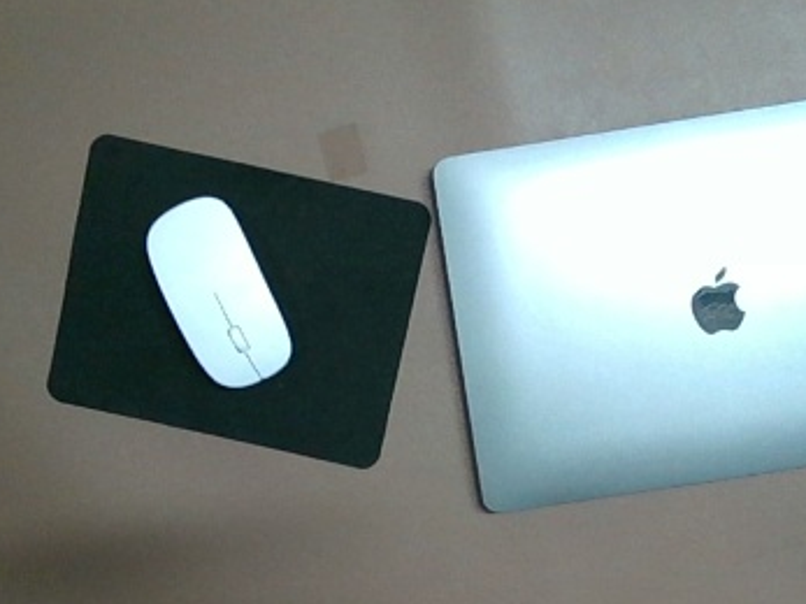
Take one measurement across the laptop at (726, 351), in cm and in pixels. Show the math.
Real span ~ 20.9 cm
Edges: (692, 122), (746, 476)
Apparent span = sqrt((746 - 692)**2 + (476 - 122)**2) = 358 px
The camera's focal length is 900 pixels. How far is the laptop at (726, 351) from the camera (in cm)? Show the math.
Depth = focal length * real span / apparent span = 900 * 20.9 / 358 = 52.5 cm
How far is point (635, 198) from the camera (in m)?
0.519
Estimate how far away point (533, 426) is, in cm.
53.6
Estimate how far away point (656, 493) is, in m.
0.544
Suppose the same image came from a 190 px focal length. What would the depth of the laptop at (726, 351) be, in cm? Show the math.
Depth = focal length * real span / apparent span = 190 * 20.9 / 358 = 11.1 cm
